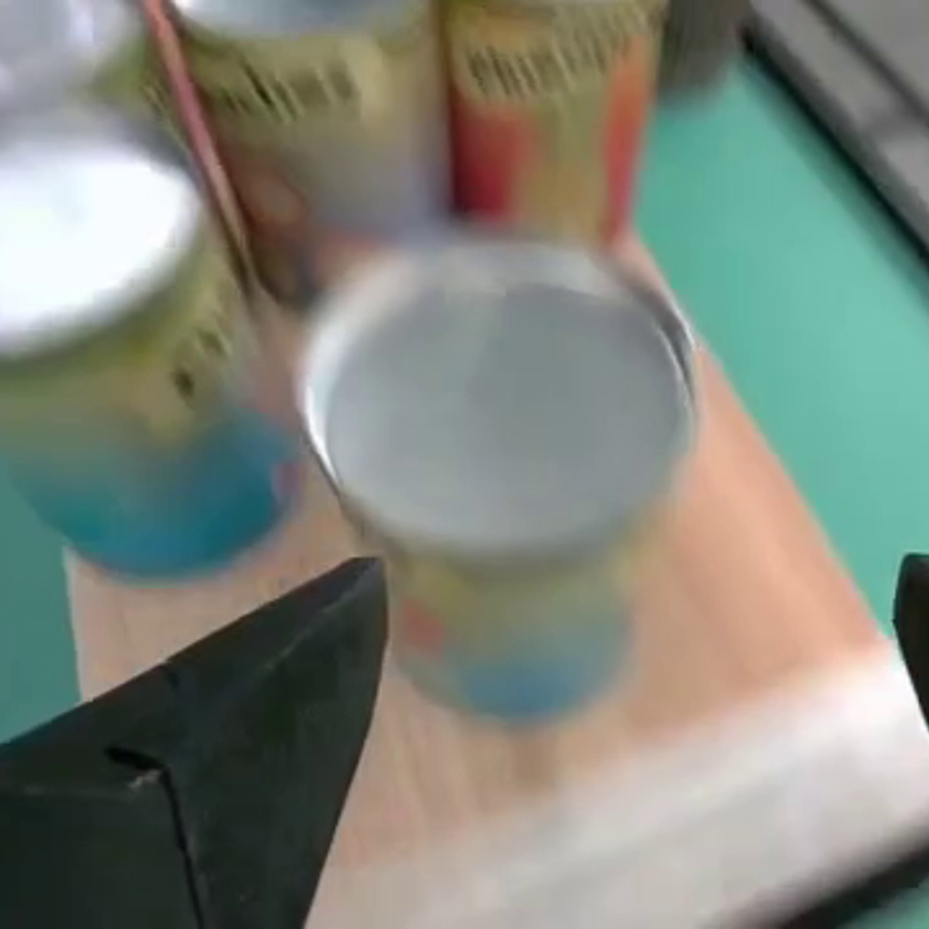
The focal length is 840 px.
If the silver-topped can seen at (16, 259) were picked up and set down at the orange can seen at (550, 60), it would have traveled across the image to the right.
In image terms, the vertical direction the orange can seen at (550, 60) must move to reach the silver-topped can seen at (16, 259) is down.
